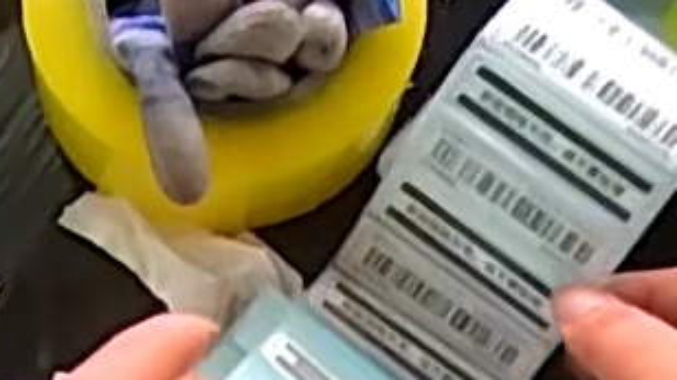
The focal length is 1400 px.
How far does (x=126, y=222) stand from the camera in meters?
0.440

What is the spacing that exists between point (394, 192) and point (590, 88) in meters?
0.068

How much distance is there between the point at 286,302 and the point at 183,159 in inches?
2.41

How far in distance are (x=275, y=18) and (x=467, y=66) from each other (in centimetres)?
6.3

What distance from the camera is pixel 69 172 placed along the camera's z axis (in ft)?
1.513

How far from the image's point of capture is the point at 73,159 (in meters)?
0.455

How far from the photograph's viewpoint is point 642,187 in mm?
408

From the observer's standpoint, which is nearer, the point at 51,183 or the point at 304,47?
the point at 304,47

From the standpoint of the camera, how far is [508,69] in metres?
0.419

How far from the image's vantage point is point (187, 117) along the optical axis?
0.401 m

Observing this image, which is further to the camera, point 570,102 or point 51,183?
point 51,183

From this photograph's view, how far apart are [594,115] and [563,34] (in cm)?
2.9

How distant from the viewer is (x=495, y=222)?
1.398 feet

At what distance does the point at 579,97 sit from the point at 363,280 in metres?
0.090

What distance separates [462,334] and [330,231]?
0.053 meters

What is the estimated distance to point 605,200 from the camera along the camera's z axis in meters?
0.412

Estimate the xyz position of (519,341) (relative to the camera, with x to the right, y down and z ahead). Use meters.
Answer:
(0.055, 0.047, 0.435)

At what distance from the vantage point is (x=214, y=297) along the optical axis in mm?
431

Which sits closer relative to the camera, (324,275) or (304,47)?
(304,47)

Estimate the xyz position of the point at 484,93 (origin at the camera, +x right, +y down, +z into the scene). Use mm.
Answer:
(43, -29, 421)

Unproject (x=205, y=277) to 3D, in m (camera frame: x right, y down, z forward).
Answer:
(-0.041, 0.027, 0.430)
